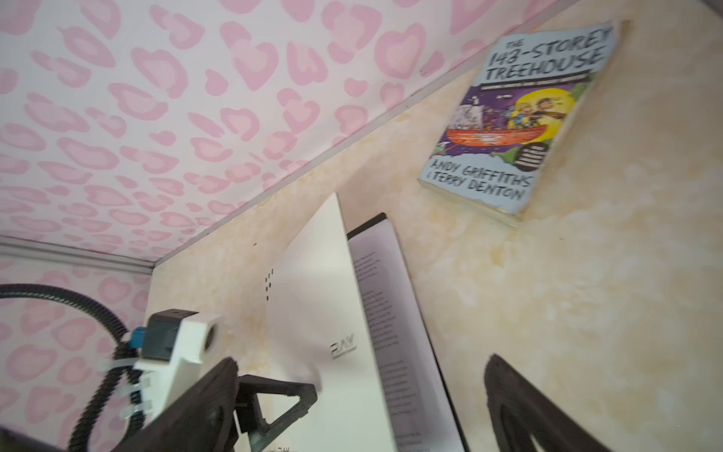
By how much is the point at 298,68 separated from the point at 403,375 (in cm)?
39.7

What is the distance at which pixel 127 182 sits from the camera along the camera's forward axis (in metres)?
0.49

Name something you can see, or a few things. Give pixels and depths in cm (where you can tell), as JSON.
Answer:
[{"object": "folder", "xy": [313, 313]}, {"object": "printed files", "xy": [385, 313], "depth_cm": 31.9}]

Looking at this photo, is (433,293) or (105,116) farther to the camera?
(105,116)

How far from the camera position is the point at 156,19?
288 mm

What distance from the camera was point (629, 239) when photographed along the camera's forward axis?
220 mm

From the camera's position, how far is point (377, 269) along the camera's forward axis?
34.4 cm

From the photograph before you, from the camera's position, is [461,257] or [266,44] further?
[266,44]

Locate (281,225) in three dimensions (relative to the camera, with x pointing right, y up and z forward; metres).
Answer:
(-0.147, 0.002, 0.481)

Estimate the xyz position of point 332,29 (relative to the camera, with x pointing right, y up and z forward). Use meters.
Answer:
(-0.033, 0.237, 0.322)

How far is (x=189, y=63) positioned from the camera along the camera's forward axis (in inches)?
13.02

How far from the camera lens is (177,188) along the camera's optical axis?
0.53m

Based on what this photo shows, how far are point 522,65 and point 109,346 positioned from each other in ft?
3.45

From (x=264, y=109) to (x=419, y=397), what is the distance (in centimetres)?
42.9

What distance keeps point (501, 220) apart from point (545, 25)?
24.3 centimetres

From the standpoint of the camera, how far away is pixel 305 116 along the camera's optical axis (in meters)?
0.42

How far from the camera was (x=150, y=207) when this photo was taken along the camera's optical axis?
56.6 cm

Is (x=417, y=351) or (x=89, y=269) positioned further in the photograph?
(x=89, y=269)
